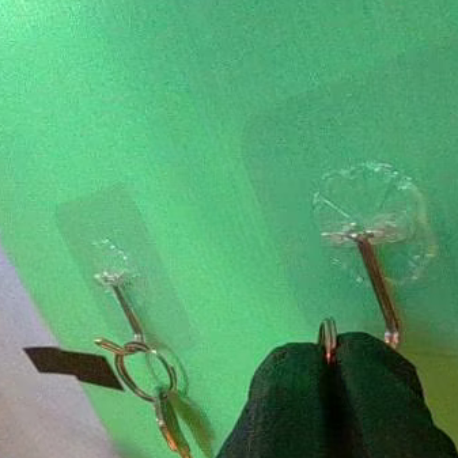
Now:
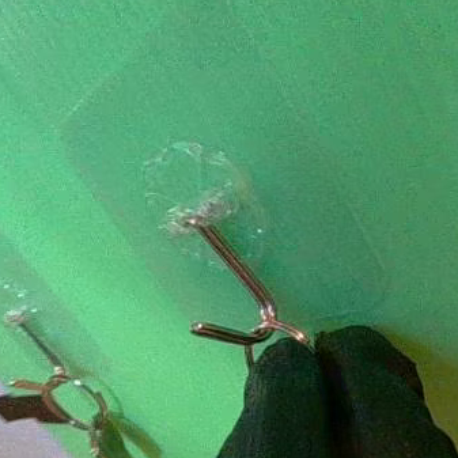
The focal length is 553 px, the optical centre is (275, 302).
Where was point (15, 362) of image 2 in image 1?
[83, 318]
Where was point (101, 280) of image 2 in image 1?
[223, 266]
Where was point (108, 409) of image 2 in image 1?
[175, 385]
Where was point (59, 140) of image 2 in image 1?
[238, 130]
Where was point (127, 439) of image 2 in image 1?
[180, 418]
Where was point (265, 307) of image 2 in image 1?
[392, 331]
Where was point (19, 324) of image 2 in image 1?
[112, 285]
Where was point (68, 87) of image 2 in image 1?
[272, 85]
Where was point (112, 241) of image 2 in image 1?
[254, 233]
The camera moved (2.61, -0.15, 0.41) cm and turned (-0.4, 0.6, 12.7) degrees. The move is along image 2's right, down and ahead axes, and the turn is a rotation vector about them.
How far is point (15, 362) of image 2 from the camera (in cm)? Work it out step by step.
Match in image 1: (83, 318)
Lens distortion: small
Corrected for the turn = (83, 318) rotated by (0.4, -0.6, -12.7) degrees = (84, 357)
Parallax in x = 84 − 15 = 69 px
Pixels from centre = 84 − 275 = -191 px
Depth = (focal length × move right − pixels from centre × move ahead) / parallax = (553 × 2.61 − (-191) × 0.41) / 69 = (1443.33 − (-78.31)) / 69 = 1521.64 / 69 = 22.1 cm
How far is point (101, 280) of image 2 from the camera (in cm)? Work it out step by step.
Match in image 1: (223, 266)
Lens distortion: small
Corrected for the turn = (223, 266) rotated by (0.4, -0.6, -12.7) degrees = (210, 275)
Parallax in x = 210 − 101 = 109 px
Pixels from centre = 210 − 275 = -65 px
Depth = (focal length × move right − pixels from centre × move ahead) / parallax = (553 × 2.61 − (-65) × 0.41) / 109 = (1443.33 − (-26.65)) / 109 = 1469.98 / 109 = 13.5 cm
